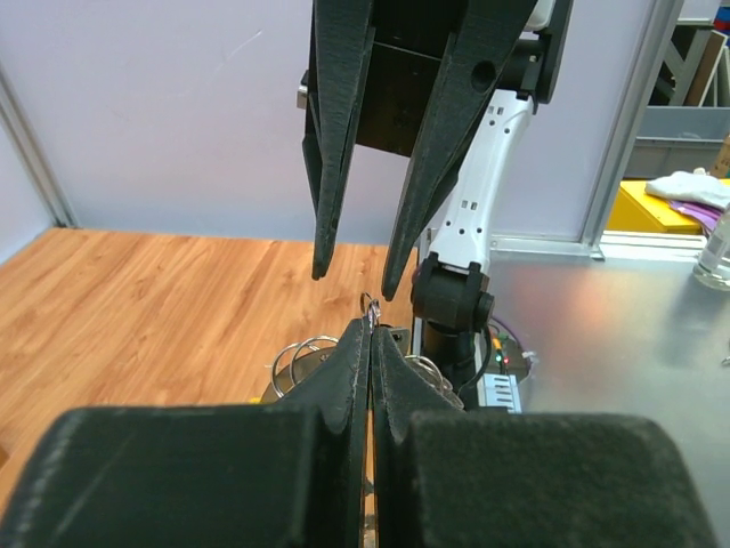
Query: Find the real distance, not the image one, between the surface at (120, 77) and the surface at (410, 193).
1. 36.9 cm 2. 77.3 cm
Result: 2.
Query: Identify whichever of the surface at (410, 193) and the surface at (138, 320) lies farther from the camera.
1. the surface at (138, 320) 2. the surface at (410, 193)
Result: 1.
Query: How far is the surface at (526, 243) from the surface at (475, 341)?
1. 27.2 cm 2. 56.5 cm
Result: 1.
Query: What's the depth of the surface at (475, 341) in this frame?
1. 19.0 cm 2. 60.0 cm 3. 33.8 cm 4. 10.7 cm
Result: 2.
Query: Checking: how far is the surface at (131, 160) from my camera right now?
1. 81.2 cm 2. 178.0 cm 3. 855.9 cm 4. 390.4 cm
Result: 1.
